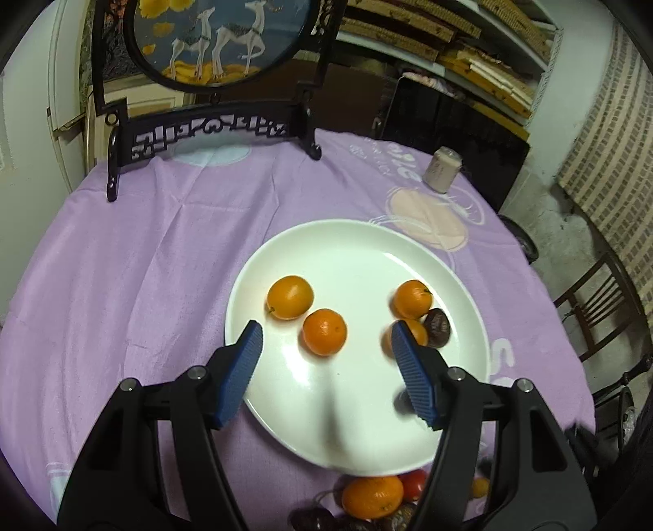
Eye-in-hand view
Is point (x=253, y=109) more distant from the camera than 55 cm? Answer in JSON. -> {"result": false}
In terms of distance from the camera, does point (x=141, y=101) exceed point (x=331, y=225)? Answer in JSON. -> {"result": true}
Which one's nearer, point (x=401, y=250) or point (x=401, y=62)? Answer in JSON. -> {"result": "point (x=401, y=250)"}
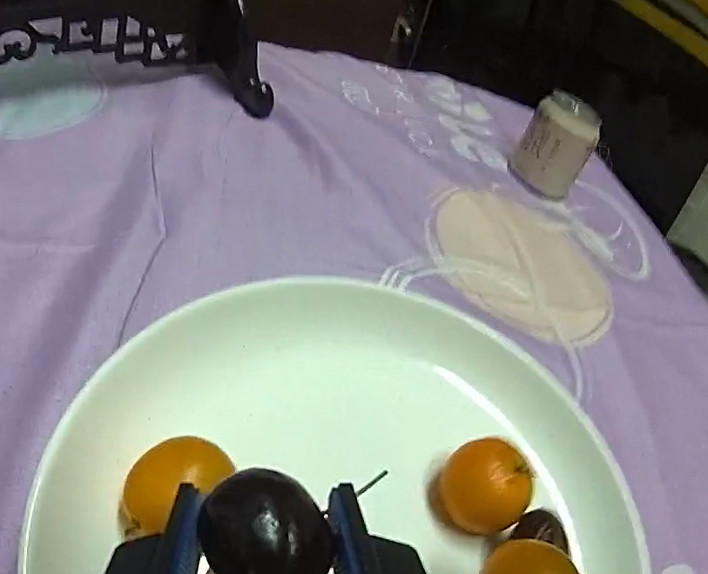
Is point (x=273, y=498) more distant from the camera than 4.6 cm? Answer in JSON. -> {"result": true}
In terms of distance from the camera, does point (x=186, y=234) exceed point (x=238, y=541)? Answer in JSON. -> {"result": true}
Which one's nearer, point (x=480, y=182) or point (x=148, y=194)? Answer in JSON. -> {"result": "point (x=148, y=194)"}
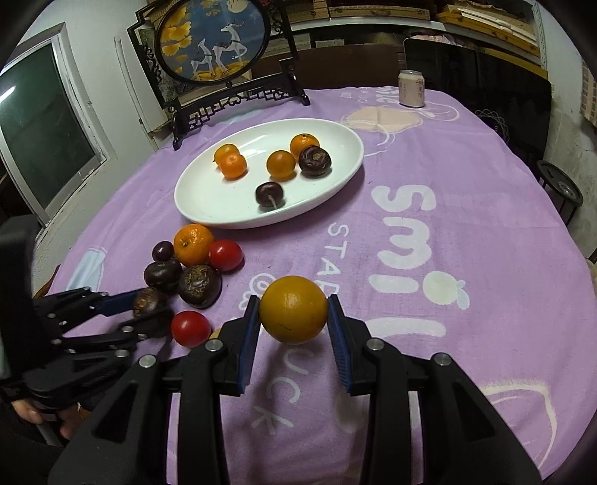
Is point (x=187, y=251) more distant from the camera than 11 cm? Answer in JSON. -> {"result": true}
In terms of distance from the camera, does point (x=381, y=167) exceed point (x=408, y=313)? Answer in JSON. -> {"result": true}
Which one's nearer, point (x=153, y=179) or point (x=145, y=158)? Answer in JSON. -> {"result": "point (x=153, y=179)"}
